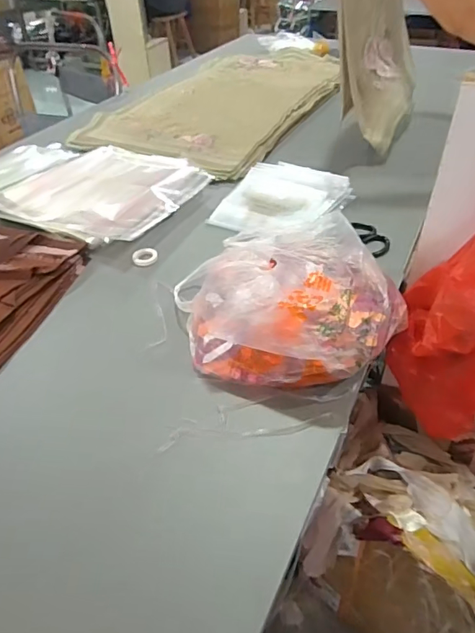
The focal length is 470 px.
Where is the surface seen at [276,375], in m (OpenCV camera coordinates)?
(0.054, 0.081, 0.653)

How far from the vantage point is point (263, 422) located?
0.635 metres

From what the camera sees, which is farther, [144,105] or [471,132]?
[144,105]

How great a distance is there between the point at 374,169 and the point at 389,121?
0.207m

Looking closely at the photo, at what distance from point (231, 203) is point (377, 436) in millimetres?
592

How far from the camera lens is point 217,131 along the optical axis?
133.5 cm

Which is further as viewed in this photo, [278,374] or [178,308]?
[178,308]

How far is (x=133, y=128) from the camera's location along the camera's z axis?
137.5cm

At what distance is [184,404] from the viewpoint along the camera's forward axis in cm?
67.4

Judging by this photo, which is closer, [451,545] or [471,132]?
[471,132]

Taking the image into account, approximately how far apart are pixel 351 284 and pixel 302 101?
1029 mm

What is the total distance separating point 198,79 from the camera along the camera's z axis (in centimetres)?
174.3

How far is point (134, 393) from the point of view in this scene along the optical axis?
2.288ft

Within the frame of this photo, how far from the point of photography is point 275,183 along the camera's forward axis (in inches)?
43.44

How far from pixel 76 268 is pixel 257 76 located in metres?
1.194

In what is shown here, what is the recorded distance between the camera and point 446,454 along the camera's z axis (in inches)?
36.67

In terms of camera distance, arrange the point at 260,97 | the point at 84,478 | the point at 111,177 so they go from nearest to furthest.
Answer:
the point at 84,478 → the point at 111,177 → the point at 260,97

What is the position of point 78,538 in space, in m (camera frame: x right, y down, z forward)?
(-0.198, 0.275, 0.595)

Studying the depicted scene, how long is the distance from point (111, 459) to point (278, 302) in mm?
310

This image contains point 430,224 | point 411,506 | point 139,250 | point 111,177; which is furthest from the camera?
point 111,177

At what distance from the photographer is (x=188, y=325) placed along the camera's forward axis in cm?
78.3

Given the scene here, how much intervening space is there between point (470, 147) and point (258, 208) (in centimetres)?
48.7

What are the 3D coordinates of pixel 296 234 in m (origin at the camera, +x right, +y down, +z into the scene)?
(0.102, -0.143, 0.815)
